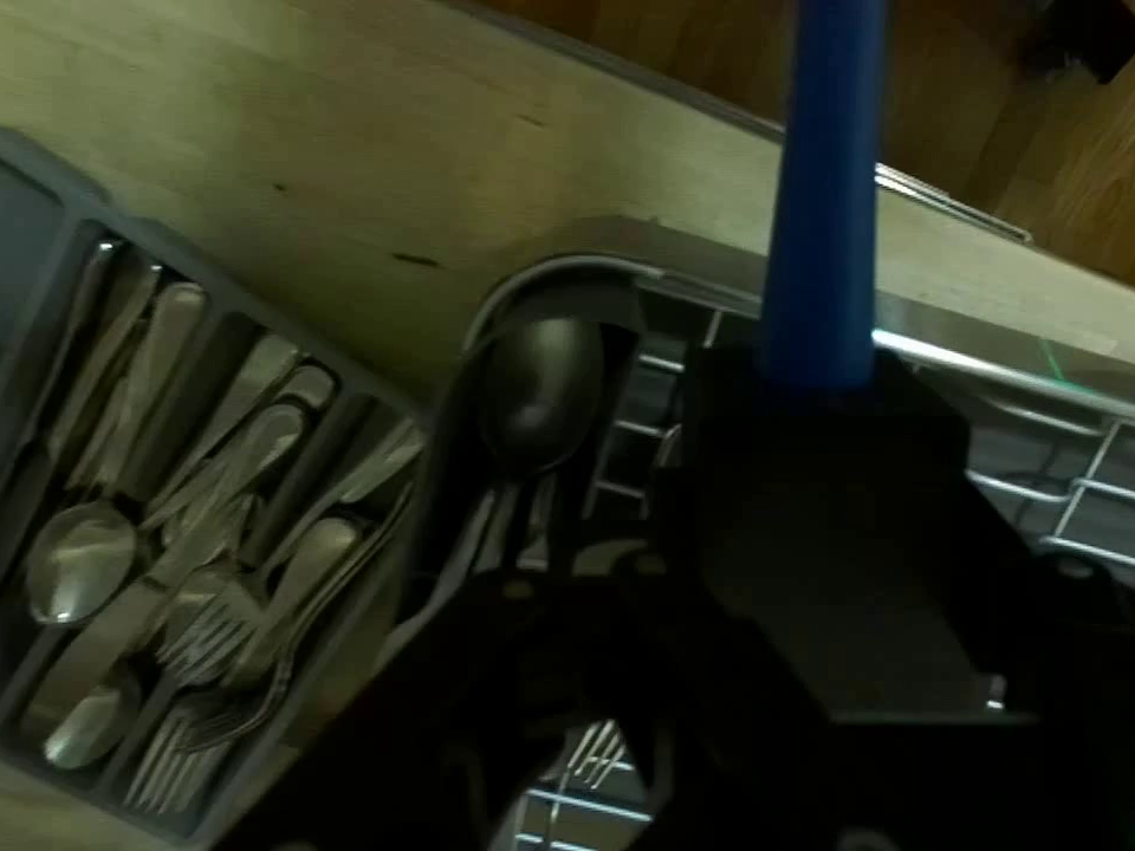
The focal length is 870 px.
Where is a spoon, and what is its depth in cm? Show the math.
Position in the image: (99, 719)
Edges: (54, 766), (137, 683)
Size in the image = sqrt((137 - 54)**2 + (766 - 683)**2) = 117 px
Real size ~ 6.3 cm
Distance from the camera = focal length * real size / size in the image = 870 * 6.3 / 117 = 46.8 cm
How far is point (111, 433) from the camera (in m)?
0.409
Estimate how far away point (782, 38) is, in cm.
117.9
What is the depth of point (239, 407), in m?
0.416
